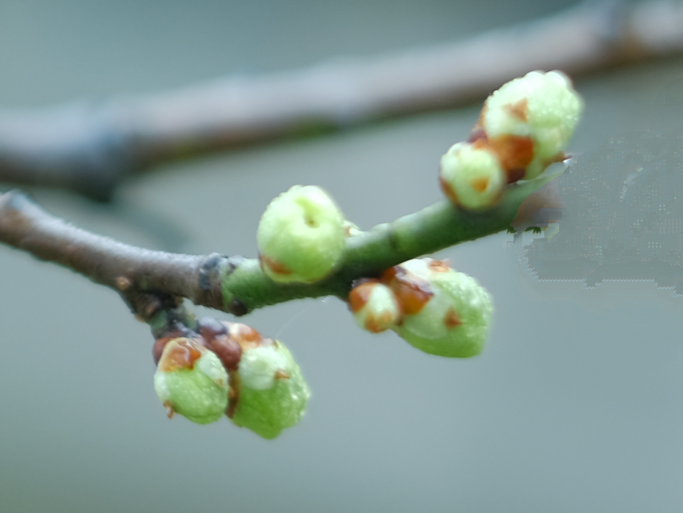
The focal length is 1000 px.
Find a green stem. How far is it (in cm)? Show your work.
Position in the image: (377, 250)
Endpoints: (225, 302), (558, 174)
Apparent size = sqrt((558 - 225)**2 + (302 - 174)**2) = 357 px
Actual size ~ 1.8 cm
Distance = focal length * actual size / apparent size = 1000 * 1.8 / 357 = 5.0 cm
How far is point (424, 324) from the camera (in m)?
0.05
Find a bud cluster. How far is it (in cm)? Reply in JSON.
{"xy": [229, 378], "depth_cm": 6.1}
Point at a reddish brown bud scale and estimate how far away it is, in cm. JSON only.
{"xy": [408, 289], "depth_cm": 5.2}
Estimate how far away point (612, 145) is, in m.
0.05
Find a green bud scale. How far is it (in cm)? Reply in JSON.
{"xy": [531, 121], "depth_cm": 4.6}
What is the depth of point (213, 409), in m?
0.06
